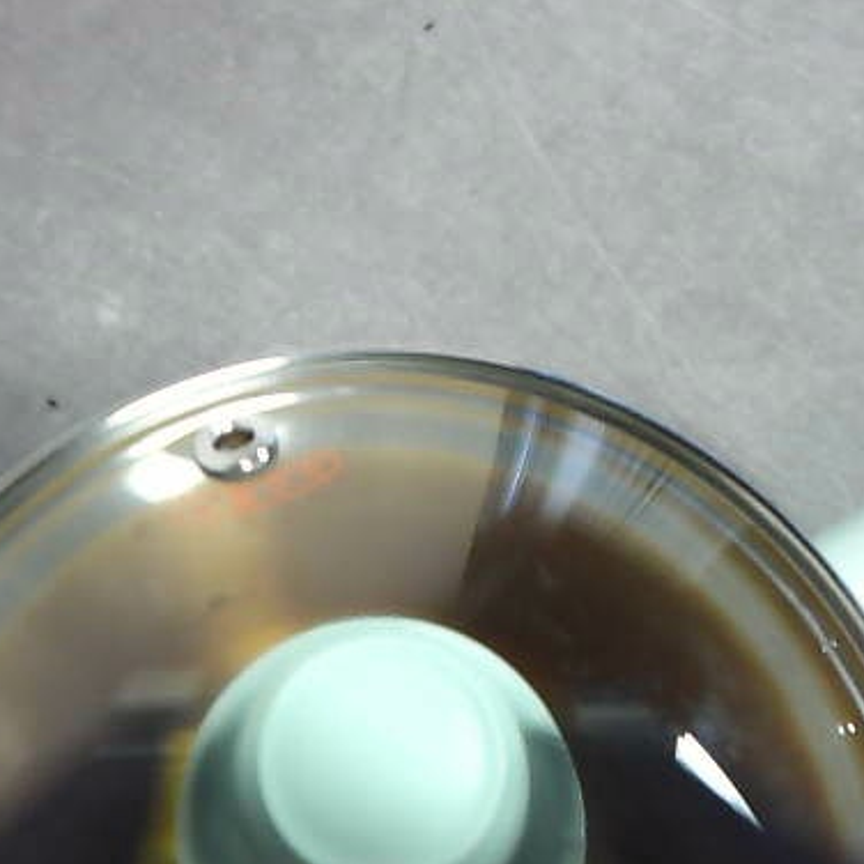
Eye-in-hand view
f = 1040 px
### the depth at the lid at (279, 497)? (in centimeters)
16.6 centimeters.

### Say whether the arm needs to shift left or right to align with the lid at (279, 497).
Left.

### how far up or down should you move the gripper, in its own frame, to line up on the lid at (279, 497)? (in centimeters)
Up: 0.9 centimeters.

